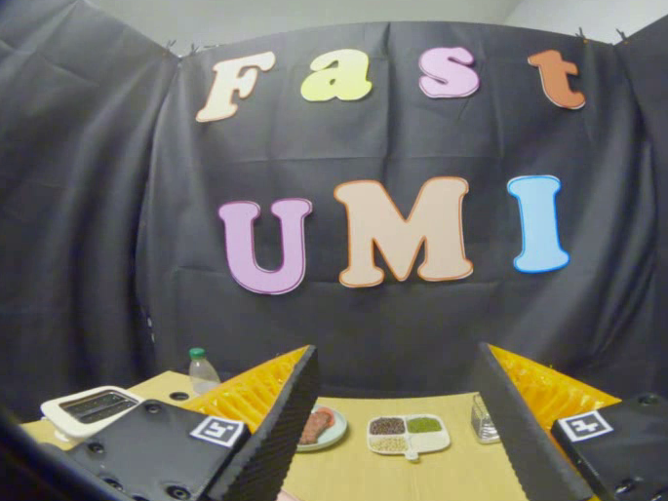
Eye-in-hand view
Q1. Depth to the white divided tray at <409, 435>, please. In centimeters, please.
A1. 54.4 cm.

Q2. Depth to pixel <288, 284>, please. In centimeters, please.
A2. 92.2 cm.

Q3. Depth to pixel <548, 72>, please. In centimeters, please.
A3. 76.1 cm.

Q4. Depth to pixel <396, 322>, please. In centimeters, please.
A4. 85.4 cm.

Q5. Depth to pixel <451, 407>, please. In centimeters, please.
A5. 67.8 cm.

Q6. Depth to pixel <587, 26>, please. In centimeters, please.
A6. 82.8 cm.

